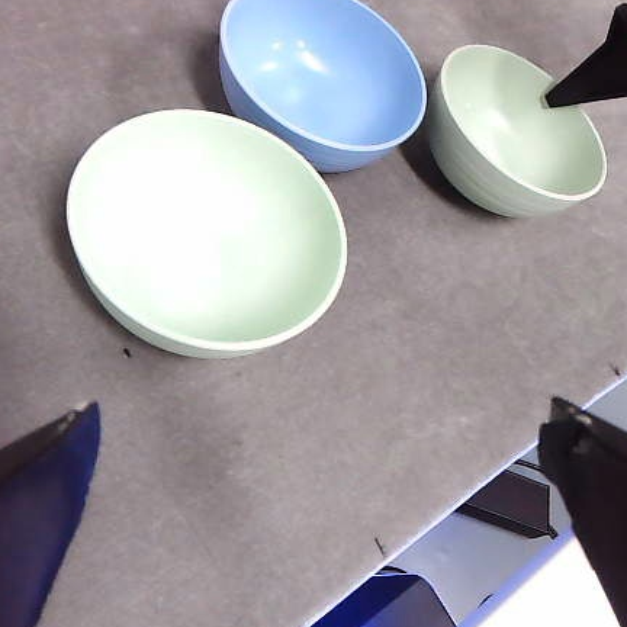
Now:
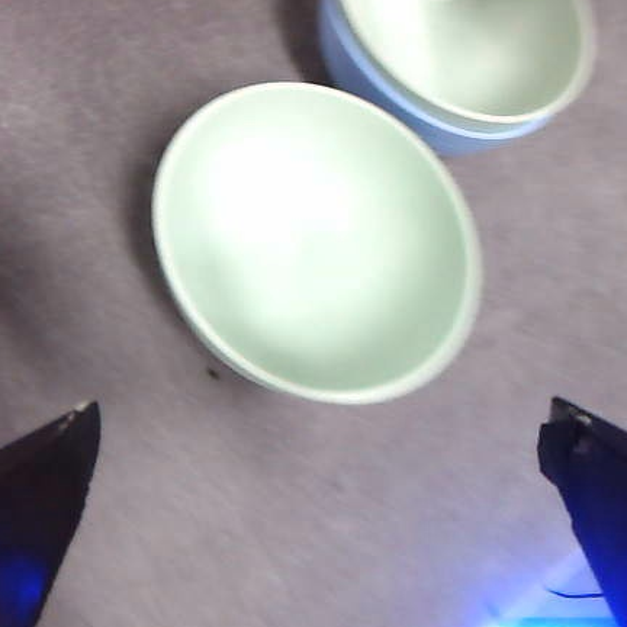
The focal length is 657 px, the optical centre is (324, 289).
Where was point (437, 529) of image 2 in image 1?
[330, 479]
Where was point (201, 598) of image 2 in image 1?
[114, 534]
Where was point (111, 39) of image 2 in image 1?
[42, 90]
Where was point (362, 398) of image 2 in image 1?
[243, 350]
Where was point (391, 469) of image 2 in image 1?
[288, 430]
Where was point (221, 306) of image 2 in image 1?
[131, 292]
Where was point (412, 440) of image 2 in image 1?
[308, 406]
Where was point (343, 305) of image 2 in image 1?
[242, 294]
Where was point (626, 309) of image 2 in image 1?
[502, 299]
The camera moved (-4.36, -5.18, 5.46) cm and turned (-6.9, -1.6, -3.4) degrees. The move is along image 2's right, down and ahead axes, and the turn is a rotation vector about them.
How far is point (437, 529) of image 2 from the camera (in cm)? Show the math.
In image 1: (330, 479)
Lens distortion: small
Corrected for the turn = (330, 479) rotated by (6.9, 1.6, 3.4) degrees = (339, 396)
Parallax in y = 396 - 529 = -133 px
Pixels from centre = 396 - 289 = 107 px
Depth = (focal length * move down - pixels from centre * move ahead) / parallax = (657 * (-5.18) - 107 * 5.46) / (-133) = (-3403.26 - 584.22) / (-133) = -3987.48 / (-133) = 30.0 cm
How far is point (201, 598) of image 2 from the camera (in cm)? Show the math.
In image 1: (114, 534)
Lens distortion: small
Corrected for the turn = (114, 534) rotated by (6.9, 1.6, 3.4) degrees = (130, 434)
Parallax in y = 434 - 598 = -164 px
Pixels from centre = 434 - 289 = 145 px
Depth = (focal length * move down - pixels from centre * move ahead) / parallax = (657 * (-5.18) - 145 * 5.46) / (-164) = (-3403.26 - 791.7) / (-164) = -4194.96 / (-164) = 25.6 cm
